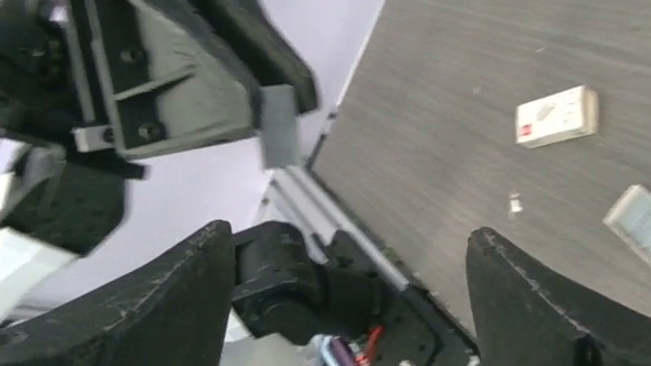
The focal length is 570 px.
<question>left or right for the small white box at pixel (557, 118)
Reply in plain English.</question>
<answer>Aligning the TCP with the small white box at pixel (557, 118) requires a shift to the right.</answer>
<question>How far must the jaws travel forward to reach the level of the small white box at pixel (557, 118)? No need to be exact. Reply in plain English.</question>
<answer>Along the gripper's pointing direction, the small white box at pixel (557, 118) lies ahead of the fingertips by 8 in.</answer>
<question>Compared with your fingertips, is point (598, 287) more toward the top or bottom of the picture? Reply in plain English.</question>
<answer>Point (598, 287) is closer to the bottom edge than the fingertips.</answer>
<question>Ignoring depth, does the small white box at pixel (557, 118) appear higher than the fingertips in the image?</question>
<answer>Yes.</answer>
